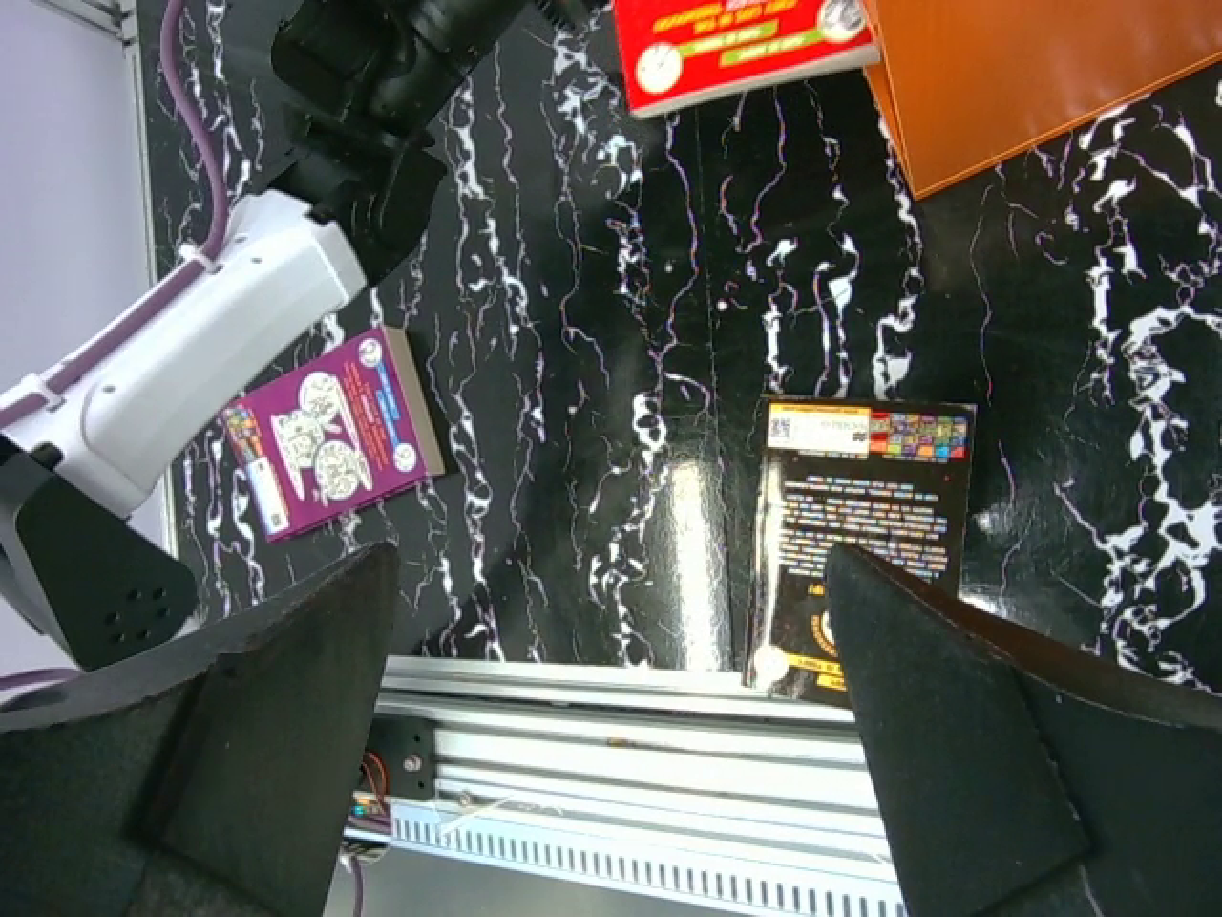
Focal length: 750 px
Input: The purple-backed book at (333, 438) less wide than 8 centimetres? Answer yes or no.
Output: No
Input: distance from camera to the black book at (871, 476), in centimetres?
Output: Approx. 46.1 centimetres
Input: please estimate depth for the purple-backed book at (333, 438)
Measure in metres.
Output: Approx. 0.636 metres
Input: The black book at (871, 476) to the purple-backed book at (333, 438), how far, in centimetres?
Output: Approx. 43.7 centimetres
